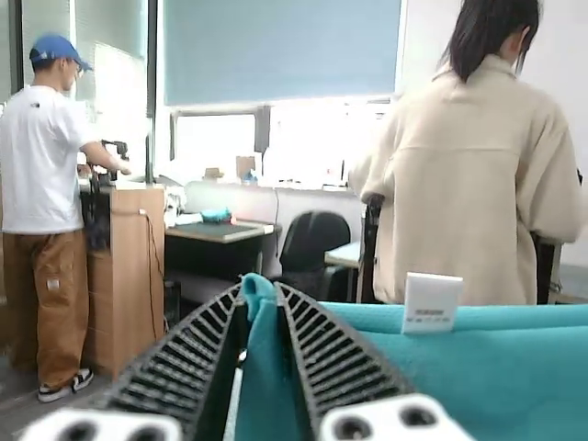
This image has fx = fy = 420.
Measured from the camera, the closer of the spot at pixel (241, 131) and the spot at pixel (460, 230) is the spot at pixel (460, 230).
